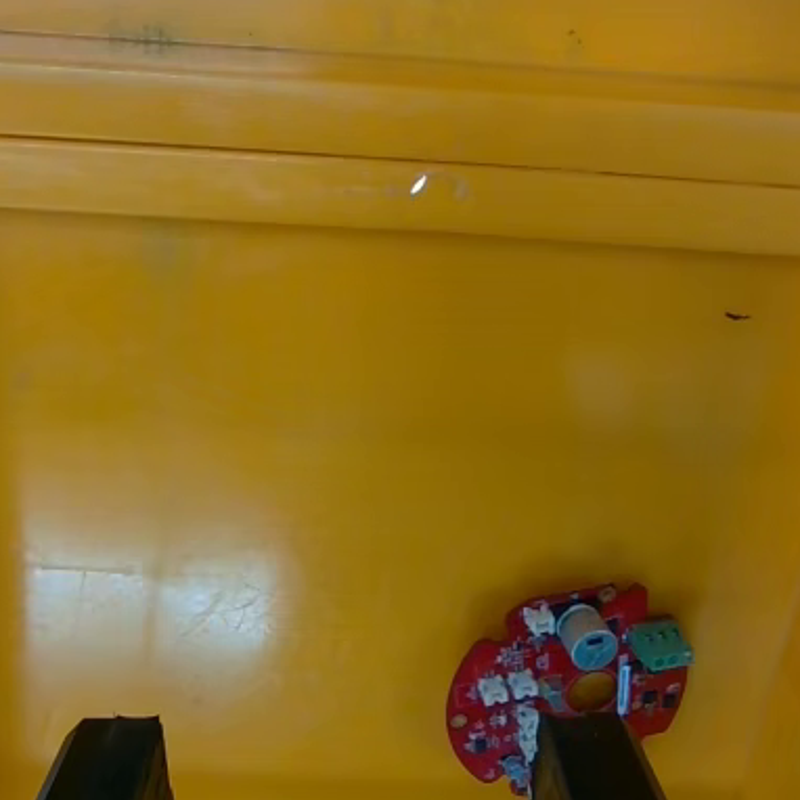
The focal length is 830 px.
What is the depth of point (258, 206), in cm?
17.8
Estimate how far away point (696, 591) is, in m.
0.29
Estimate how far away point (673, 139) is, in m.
0.17
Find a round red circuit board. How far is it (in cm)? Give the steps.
Pixel: (591, 650)
Endpoints: (449, 734), (674, 628)
Apparent size = √((674 − 449)² + (734 − 628)²) = 249 px
Real size ≈ 8.7 cm
Distance from the camera = focal length × real size ÷ apparent size = 830 × 8.7 ÷ 249 = 29.0 cm
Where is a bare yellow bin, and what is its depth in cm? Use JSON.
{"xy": [250, 254], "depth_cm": 24.5}
